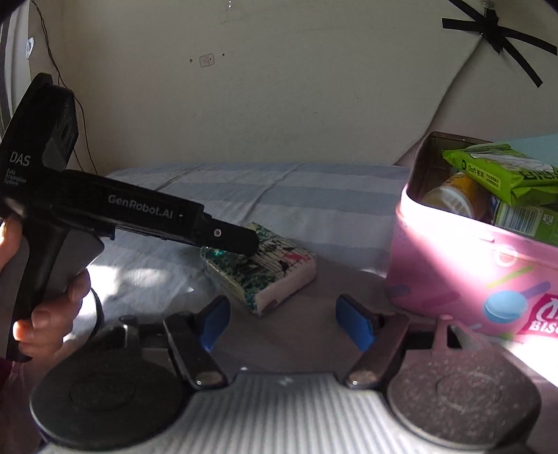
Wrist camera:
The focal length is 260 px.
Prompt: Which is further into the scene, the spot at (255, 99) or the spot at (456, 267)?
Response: the spot at (255, 99)

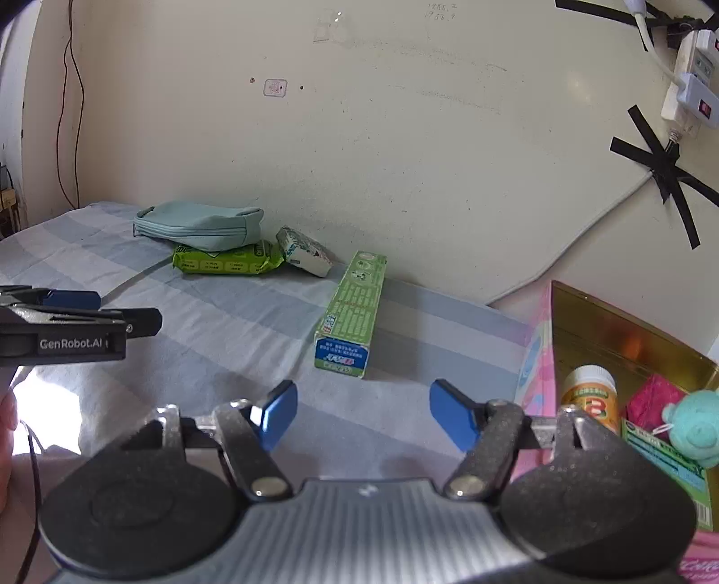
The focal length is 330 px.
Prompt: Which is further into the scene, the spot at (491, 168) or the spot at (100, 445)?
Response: the spot at (491, 168)

